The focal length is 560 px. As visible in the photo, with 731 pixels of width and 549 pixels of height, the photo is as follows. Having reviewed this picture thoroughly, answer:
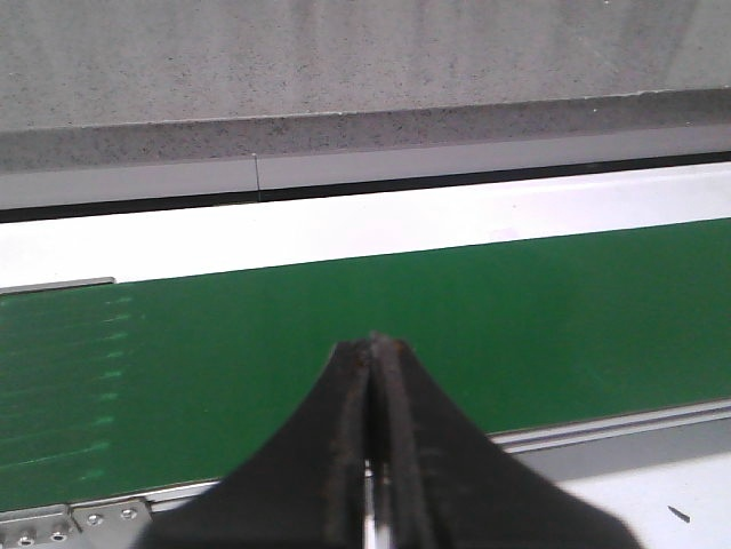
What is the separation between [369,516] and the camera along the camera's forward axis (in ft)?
0.40

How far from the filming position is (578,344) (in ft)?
1.15

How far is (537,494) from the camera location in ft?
0.21

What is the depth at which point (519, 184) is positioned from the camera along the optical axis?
59.6 centimetres

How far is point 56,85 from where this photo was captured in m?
0.53

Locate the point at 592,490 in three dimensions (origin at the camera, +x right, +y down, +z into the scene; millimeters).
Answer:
(139, 148, 348)

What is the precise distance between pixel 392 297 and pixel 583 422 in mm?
136

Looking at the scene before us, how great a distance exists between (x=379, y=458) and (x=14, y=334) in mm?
326

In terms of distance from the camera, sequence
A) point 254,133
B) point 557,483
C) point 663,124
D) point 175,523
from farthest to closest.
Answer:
point 663,124 > point 254,133 > point 557,483 > point 175,523

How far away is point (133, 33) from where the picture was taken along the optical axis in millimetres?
623

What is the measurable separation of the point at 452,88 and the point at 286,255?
0.756ft

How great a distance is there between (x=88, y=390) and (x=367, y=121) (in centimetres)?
32.1

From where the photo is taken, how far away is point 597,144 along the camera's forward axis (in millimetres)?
597

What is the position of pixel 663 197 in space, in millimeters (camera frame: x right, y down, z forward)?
(308, -54, 586)

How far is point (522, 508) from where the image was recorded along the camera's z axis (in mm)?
62

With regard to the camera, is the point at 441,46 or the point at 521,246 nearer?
the point at 521,246

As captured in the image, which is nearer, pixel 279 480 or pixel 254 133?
pixel 279 480

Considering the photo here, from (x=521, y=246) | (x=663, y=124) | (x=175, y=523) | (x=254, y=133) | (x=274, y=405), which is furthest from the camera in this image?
(x=663, y=124)

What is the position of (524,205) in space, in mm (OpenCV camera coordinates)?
(161, -44, 569)

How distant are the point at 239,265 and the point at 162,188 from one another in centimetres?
12.1

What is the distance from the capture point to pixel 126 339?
13.59 inches

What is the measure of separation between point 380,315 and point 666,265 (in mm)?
213

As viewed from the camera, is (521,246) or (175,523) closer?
(175,523)
